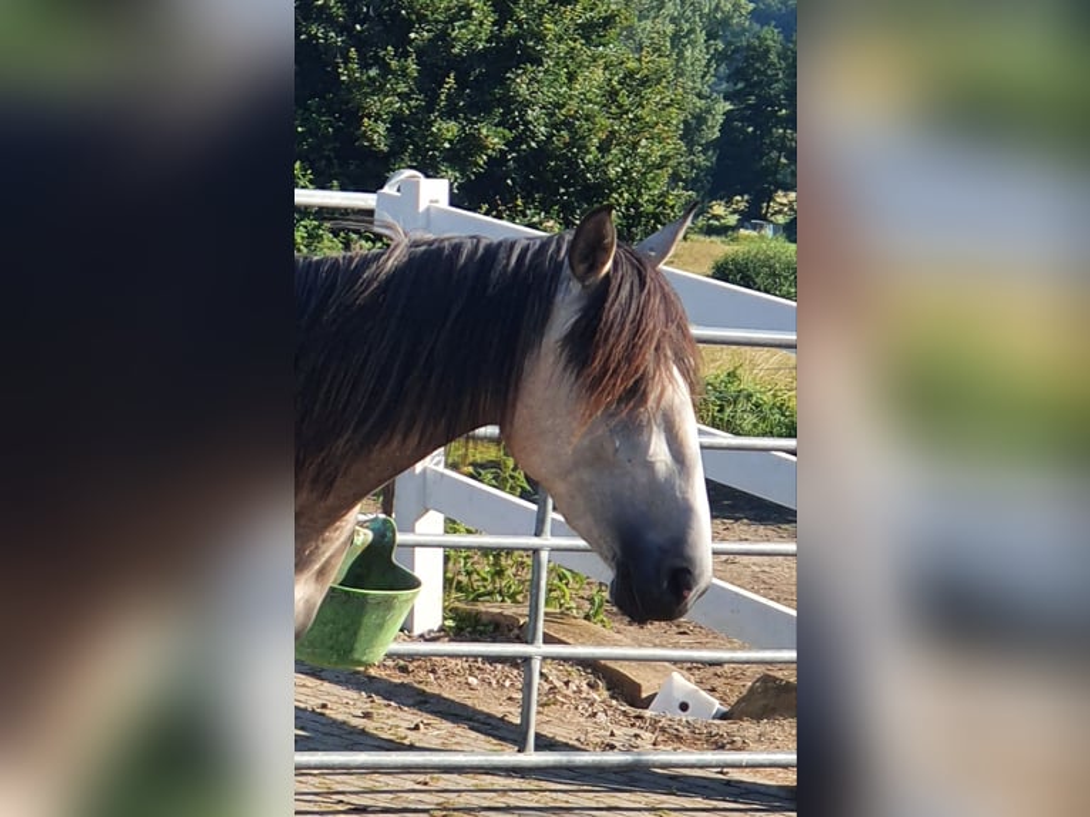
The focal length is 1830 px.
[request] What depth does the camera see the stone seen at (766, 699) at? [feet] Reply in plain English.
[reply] Roughly 13.4 ft.
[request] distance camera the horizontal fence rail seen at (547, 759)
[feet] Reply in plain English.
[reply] 11.4 ft from the camera.
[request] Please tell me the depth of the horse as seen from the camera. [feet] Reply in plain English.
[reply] Estimated at 9.0 ft.
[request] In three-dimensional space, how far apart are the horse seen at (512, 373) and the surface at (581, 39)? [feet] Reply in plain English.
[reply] It's about 7.3 ft.
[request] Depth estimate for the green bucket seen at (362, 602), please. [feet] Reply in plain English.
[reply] Roughly 10.2 ft.
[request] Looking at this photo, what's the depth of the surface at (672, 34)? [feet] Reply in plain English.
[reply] 15.4 ft from the camera.
